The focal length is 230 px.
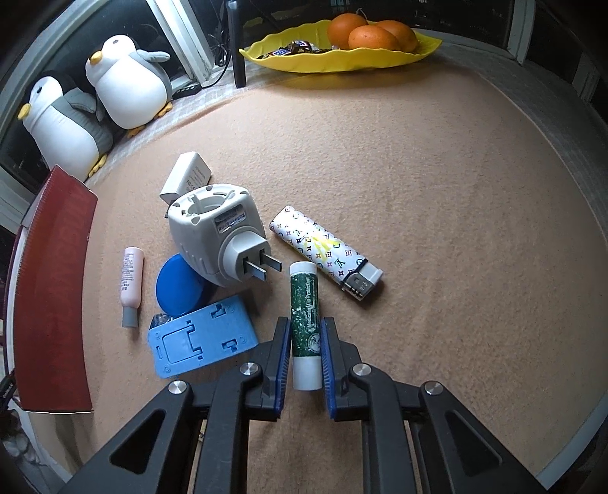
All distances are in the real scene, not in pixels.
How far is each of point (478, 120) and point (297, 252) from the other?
0.270 m

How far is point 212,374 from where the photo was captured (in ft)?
0.469

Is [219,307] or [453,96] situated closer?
[219,307]

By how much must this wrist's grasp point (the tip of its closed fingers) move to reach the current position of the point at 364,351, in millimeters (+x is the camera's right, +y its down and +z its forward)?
(35, 17, 5)

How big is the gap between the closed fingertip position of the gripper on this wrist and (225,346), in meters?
0.056

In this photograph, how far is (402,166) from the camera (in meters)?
0.174

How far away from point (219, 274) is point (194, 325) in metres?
0.042

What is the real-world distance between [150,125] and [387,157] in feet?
1.322

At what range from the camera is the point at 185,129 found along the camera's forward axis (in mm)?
255

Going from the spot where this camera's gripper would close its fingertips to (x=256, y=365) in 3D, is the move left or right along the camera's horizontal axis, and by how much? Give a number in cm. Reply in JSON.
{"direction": "left", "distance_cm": 1.9}

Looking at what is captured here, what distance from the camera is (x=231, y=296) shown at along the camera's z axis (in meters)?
0.148

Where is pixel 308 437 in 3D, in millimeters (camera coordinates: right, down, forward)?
(2, 111, 120)

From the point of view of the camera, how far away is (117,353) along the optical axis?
161mm

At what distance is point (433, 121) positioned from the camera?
0.619 ft

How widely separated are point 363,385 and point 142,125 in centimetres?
49.2

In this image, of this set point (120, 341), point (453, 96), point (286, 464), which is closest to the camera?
point (286, 464)

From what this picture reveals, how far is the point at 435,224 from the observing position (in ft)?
0.501

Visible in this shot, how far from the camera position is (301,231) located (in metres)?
0.156

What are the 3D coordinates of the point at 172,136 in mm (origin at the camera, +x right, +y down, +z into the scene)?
(-186, -179, 256)

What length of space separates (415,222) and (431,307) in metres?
0.062

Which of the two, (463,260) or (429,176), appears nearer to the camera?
(463,260)

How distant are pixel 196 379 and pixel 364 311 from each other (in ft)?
0.421

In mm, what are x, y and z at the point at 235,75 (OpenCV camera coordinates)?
(-105, -284, 257)

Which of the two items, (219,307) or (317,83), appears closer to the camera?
(219,307)

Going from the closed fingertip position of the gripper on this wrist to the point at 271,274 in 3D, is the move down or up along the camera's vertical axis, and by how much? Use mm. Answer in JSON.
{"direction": "up", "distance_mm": 29}

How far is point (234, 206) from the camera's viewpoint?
12.6 cm

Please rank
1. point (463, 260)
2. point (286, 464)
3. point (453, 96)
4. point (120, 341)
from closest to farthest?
point (286, 464) < point (463, 260) < point (120, 341) < point (453, 96)
